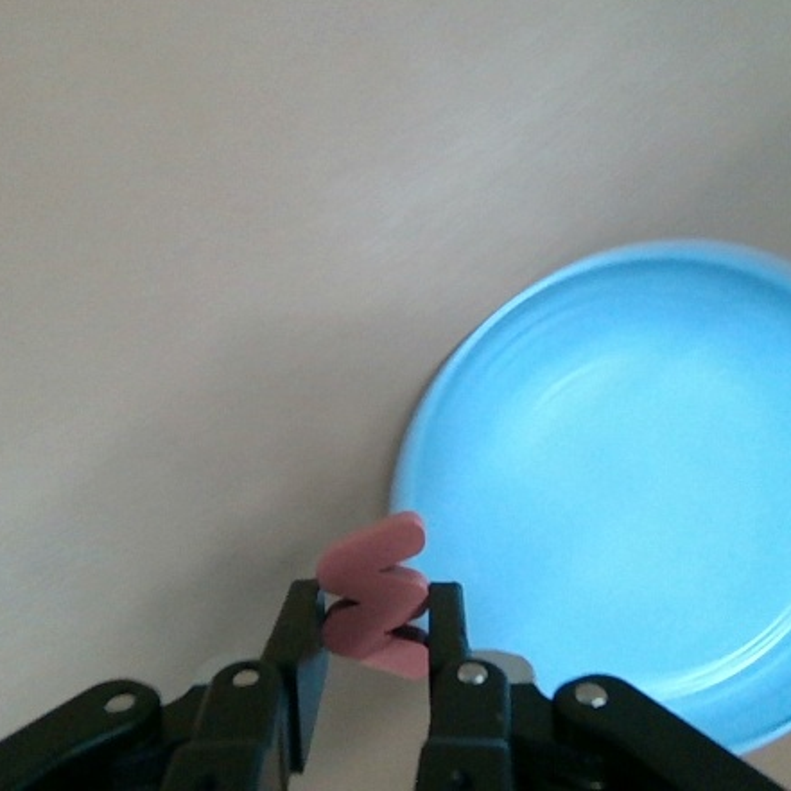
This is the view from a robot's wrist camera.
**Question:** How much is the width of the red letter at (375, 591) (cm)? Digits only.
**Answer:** 2.1

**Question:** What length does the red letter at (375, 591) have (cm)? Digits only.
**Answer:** 3.2

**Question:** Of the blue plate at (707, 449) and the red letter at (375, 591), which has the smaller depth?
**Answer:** red letter

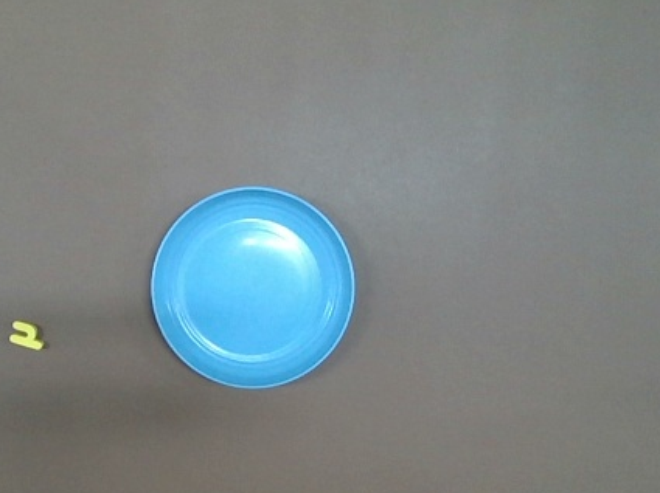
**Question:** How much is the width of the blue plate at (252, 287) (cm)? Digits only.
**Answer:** 20.1

